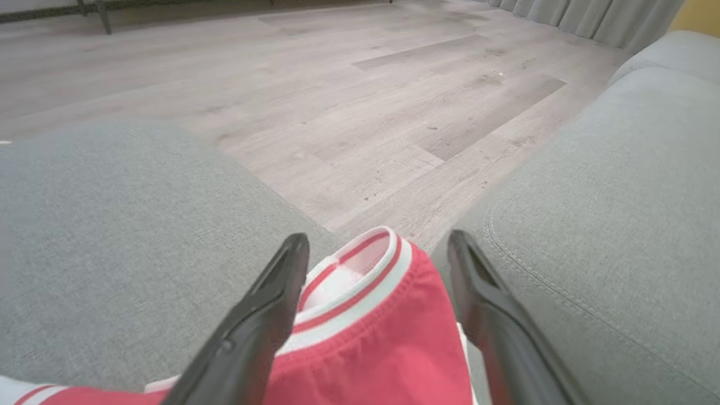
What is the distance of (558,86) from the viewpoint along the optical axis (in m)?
1.76

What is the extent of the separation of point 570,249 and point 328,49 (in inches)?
64.20

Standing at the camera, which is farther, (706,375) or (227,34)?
(227,34)

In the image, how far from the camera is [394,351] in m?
0.15

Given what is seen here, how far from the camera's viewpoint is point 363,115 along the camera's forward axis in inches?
48.77

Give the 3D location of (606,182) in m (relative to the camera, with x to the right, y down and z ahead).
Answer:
(0.312, -0.026, 0.423)

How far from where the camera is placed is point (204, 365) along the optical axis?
65mm

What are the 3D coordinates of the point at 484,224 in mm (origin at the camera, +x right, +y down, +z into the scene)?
(142, 25, 390)

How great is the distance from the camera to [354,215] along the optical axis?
0.84 metres

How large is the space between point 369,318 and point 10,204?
12.00 inches

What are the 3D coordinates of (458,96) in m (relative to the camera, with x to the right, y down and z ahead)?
(0.422, -0.456, 1.489)

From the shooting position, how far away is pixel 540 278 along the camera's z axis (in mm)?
330

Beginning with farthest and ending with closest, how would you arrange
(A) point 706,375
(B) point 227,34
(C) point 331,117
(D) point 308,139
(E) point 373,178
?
(B) point 227,34 > (C) point 331,117 > (D) point 308,139 > (E) point 373,178 > (A) point 706,375

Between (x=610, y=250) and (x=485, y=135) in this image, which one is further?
(x=485, y=135)

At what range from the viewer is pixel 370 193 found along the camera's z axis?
36.12 inches

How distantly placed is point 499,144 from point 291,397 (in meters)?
1.23

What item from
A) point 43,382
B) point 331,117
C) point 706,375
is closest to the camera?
point 43,382

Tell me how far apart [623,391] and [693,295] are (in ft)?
0.37

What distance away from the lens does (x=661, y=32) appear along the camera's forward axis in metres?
2.48

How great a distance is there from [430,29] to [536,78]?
2.594 ft

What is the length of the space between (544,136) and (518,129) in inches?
3.93

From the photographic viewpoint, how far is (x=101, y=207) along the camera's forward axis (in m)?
0.28

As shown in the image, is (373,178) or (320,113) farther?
(320,113)
